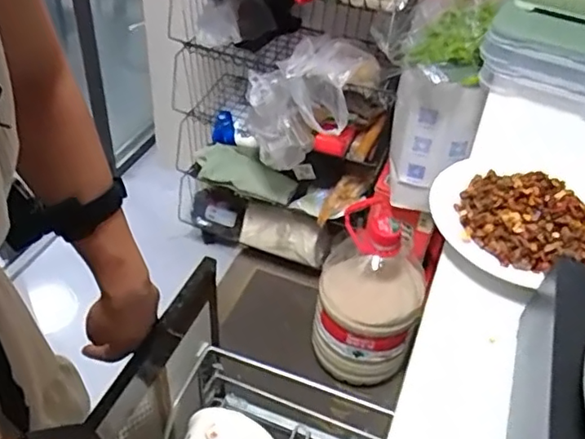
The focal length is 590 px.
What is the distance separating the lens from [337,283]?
49.27 inches

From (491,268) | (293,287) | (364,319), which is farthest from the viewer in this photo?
(293,287)

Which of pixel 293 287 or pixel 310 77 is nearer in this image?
pixel 310 77

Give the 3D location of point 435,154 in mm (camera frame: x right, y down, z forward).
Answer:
(271, -123, 1123)

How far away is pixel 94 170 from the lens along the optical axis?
483 millimetres

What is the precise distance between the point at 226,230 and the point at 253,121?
1.276ft

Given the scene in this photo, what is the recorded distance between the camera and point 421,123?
108.2cm

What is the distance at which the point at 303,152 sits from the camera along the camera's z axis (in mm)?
1256

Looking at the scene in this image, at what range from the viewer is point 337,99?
114.0cm

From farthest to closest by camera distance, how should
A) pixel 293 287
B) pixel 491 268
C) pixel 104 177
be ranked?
pixel 293 287 > pixel 491 268 > pixel 104 177

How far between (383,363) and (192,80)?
79.4cm

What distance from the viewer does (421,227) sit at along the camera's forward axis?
4.209ft

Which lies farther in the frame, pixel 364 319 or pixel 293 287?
pixel 293 287

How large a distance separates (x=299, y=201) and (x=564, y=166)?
27.04 inches

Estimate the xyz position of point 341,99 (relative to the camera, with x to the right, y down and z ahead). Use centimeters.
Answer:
(9.4, -23.3, 113.7)

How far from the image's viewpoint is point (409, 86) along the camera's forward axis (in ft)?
3.505

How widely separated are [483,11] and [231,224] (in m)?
0.810

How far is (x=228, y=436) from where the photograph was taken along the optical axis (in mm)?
656

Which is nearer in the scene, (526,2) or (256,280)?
(526,2)

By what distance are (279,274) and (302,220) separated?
19.4cm

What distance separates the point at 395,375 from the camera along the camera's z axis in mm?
1282

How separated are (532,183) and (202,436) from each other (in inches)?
17.76

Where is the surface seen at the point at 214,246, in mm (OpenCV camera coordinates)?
(-218, 75, 1646)
